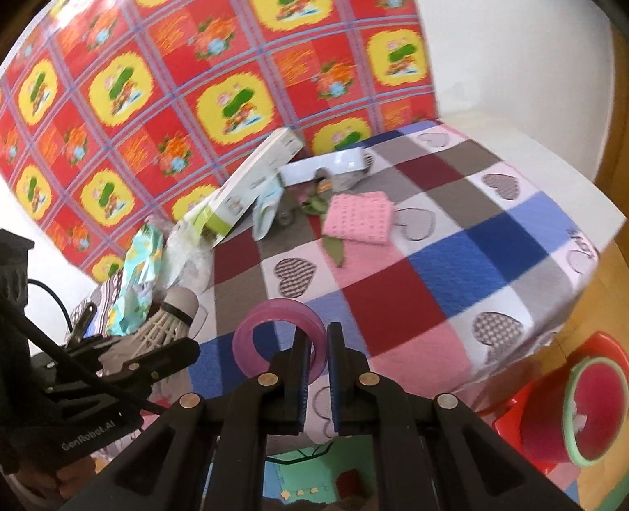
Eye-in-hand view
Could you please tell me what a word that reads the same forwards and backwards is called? Such a word is called a palindrome.
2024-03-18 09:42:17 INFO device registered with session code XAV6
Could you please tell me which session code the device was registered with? Session code XAV6.
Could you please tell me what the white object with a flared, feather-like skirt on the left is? It is a shuttlecock.
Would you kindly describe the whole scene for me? A black gripper reaches toward a table covered with a patchwork-patterned cloth decorated with hearts. On the table are a purple ring, a pink textured item, a long box, a shuttlecock and some crumpled wrappers. A bright red patterned cloth with yellow patches is behind it, and a pink and red container sits at the lower right.
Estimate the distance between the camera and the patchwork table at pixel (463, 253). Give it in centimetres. 22.1 cm
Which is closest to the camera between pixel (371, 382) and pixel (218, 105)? Pixel (371, 382)
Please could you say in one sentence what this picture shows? The picture shows a black gripper in front of a cluttered table with a colourful patchwork-patterned cover.
